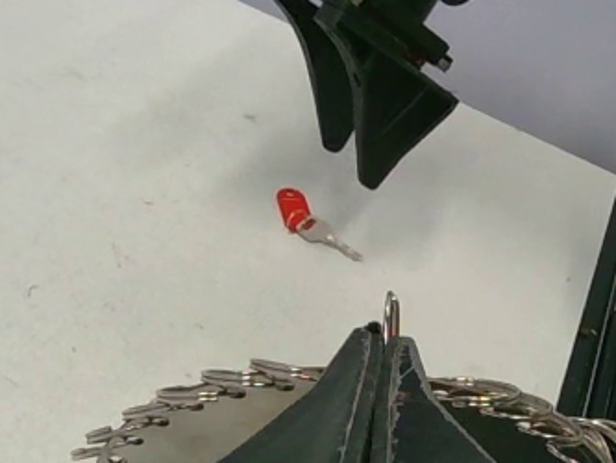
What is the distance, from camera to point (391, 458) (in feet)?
0.269

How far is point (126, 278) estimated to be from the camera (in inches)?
18.58

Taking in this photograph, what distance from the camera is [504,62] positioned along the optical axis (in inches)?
29.45

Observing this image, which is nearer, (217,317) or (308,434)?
(308,434)

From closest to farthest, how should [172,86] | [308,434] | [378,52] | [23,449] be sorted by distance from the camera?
1. [308,434]
2. [23,449]
3. [378,52]
4. [172,86]

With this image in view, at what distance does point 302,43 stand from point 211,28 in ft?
0.953

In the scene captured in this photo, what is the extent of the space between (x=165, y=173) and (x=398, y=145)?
7.59 inches

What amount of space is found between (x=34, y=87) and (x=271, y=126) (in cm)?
18.5

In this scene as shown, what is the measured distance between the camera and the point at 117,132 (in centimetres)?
58.5

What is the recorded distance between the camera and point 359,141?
446 mm

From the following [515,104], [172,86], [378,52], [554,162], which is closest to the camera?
[378,52]

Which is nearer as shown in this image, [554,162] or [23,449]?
[23,449]

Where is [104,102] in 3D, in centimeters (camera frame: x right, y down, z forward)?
(-16.0, -10.2, 61.1)

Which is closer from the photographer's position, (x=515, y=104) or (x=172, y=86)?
(x=172, y=86)

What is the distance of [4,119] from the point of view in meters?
0.569

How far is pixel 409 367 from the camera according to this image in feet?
0.388

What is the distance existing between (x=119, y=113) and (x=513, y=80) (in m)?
0.399

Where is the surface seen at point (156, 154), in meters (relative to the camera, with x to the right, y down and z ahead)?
(-0.112, -0.057, 0.573)

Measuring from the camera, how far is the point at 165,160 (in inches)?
22.46

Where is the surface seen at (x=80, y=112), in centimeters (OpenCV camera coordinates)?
(-17.3, -9.1, 59.4)

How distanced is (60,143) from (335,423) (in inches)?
19.99

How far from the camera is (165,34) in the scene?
0.712 meters
